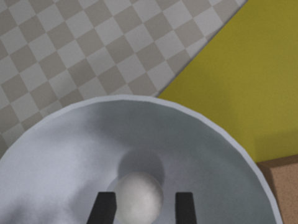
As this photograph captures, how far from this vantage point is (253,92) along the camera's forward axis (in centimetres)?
18.6

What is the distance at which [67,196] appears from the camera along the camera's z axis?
0.185 m

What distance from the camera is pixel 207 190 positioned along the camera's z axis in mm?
173

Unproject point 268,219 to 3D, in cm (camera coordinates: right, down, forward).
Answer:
(6.8, 6.2, 12.1)

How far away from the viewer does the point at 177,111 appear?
129 mm

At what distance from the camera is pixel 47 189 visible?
0.571 ft

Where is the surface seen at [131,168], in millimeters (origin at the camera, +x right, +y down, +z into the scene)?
(-15, 48, 193)

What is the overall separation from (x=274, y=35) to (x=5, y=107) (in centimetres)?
25.5

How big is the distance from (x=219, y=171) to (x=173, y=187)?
47mm

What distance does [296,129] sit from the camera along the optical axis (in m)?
0.179

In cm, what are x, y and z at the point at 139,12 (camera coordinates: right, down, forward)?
(-0.8, -9.3, 20.8)

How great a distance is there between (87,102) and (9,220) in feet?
0.321

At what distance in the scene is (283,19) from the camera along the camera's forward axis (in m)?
0.187

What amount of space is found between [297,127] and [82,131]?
175 millimetres

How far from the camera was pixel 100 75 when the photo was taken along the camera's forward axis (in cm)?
21.0

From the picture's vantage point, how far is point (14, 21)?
0.739 ft

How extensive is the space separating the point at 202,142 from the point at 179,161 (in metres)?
0.035
